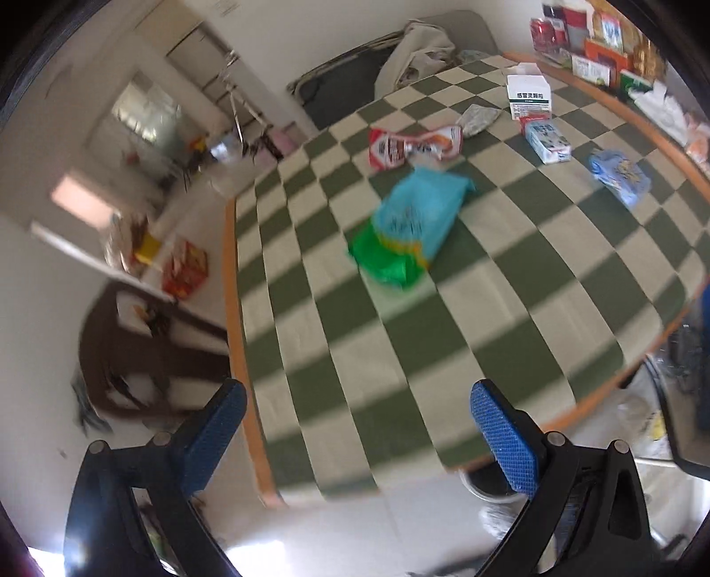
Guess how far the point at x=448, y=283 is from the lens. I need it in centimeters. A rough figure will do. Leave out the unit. 29
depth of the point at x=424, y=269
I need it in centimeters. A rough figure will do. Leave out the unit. 31
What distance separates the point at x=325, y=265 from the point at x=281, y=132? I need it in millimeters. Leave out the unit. 1277
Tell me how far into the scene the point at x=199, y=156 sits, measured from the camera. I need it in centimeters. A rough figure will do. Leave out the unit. 293
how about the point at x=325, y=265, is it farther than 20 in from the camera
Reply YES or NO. NO
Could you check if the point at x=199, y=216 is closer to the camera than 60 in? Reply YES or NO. NO
